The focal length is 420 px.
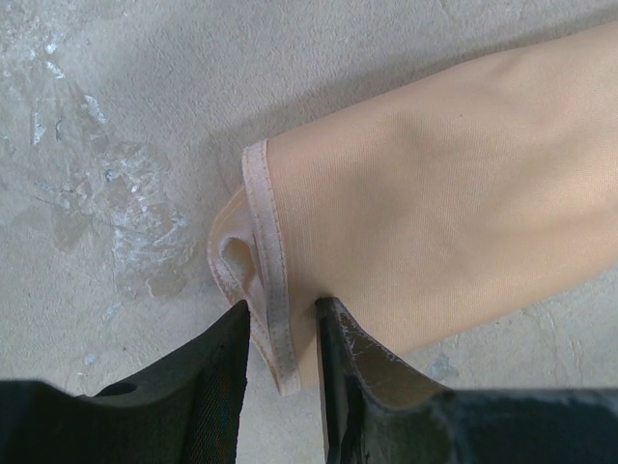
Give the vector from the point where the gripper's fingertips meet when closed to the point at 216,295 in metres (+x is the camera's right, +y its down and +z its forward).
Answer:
(-0.028, -0.003, 0.009)

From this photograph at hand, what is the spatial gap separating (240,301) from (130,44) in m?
0.09

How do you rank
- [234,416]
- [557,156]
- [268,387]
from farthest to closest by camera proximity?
[268,387] > [557,156] > [234,416]

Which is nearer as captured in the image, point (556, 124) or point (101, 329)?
point (556, 124)

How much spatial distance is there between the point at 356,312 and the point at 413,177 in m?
0.05

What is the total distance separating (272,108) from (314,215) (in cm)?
3.8

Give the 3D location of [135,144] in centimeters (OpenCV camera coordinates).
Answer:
(-5.5, -2.8, 13.2)

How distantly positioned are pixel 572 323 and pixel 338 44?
16.5 centimetres

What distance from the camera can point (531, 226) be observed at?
0.14 metres

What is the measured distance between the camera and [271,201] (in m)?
0.12

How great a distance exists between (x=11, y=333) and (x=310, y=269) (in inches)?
4.42

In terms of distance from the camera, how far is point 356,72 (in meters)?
0.14

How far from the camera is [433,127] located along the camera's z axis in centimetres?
12.3

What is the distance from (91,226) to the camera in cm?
14.0

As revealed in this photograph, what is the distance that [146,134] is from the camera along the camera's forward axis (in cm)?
13.2

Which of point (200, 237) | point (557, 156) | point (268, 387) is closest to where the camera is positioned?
point (557, 156)

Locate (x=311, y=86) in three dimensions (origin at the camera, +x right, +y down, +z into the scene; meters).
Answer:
(0.001, -0.047, 0.135)

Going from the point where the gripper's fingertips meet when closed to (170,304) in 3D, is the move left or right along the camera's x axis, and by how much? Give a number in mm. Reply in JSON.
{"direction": "left", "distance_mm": 45}

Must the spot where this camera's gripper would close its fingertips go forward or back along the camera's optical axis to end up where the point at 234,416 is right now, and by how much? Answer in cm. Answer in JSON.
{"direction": "back", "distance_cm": 4.3}

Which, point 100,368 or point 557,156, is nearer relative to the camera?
point 557,156

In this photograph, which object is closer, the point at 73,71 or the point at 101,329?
the point at 73,71

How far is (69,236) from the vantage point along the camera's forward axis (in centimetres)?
14.0

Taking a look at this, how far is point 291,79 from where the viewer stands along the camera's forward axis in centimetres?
13.3

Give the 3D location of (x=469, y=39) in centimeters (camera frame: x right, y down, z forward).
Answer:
(5.4, -6.4, 13.8)

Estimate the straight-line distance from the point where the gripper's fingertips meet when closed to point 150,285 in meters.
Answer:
0.05

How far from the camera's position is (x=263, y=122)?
0.14 meters

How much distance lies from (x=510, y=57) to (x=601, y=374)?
0.17 metres
